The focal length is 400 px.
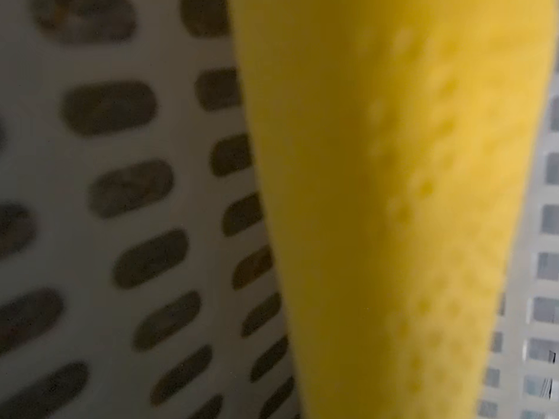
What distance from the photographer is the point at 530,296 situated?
7.4 centimetres

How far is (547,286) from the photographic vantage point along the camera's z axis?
0.073 m

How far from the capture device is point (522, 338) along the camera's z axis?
77mm

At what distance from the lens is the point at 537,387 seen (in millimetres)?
78
